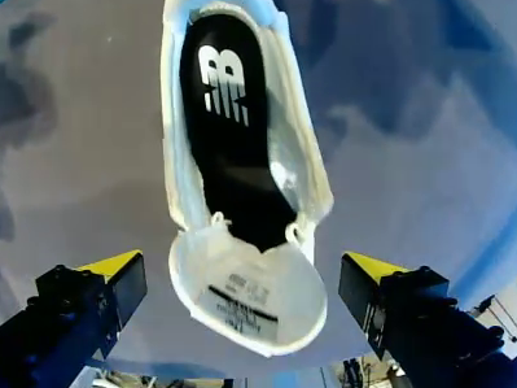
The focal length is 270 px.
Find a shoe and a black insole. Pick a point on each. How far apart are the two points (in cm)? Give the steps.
Shoe: at (227, 113), depth: about 18.9 cm
Black insole: at (220, 65), depth: about 17.5 cm
Gap across the image: about 3.1 cm
Depth gap = 18.9 - 17.5 = 1.4 cm
Total distance = sqrt(gap across the image^2 + depth gap^2) = sqrt(3.1^2 + 1.4^2) = 3.4 cm
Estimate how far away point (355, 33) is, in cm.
20.4
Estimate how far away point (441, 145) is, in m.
0.239
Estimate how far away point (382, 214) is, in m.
0.264
